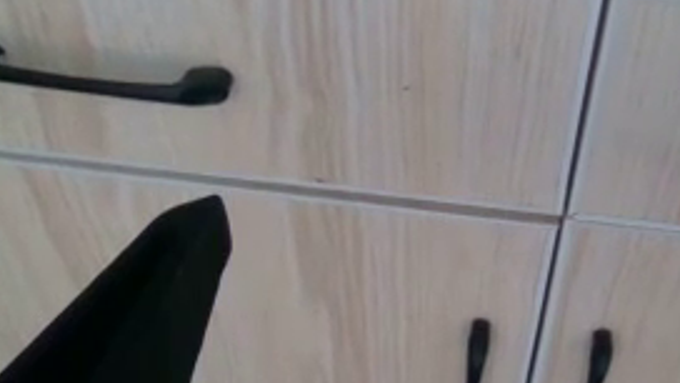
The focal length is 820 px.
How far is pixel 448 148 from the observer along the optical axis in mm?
379

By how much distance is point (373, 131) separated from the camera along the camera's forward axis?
382mm

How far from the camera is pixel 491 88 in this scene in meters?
0.350

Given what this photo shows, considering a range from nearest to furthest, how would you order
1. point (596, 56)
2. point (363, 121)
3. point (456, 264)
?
point (596, 56)
point (363, 121)
point (456, 264)

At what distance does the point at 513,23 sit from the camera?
0.326 m

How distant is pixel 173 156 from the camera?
1.388ft

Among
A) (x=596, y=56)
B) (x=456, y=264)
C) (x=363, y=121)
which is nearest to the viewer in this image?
(x=596, y=56)

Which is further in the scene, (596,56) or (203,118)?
(203,118)

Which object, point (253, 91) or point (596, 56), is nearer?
point (596, 56)

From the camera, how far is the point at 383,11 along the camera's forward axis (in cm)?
33.7

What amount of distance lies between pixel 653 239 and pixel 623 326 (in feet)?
0.240

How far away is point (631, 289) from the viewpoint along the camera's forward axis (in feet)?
1.367

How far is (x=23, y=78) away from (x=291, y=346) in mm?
220

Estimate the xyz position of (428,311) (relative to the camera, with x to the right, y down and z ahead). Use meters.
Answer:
(0.052, 0.068, 0.465)

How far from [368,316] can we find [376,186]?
10.6 cm

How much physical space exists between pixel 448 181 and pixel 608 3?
118mm

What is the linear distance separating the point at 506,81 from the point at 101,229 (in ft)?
0.805

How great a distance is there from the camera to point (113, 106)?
0.409 metres

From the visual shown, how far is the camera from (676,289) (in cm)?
41.0

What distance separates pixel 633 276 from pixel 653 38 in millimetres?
144

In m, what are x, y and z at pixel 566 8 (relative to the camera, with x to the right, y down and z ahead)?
(0.088, -0.070, 0.317)

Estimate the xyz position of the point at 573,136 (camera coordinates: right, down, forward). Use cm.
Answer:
(10.3, -2.4, 35.6)
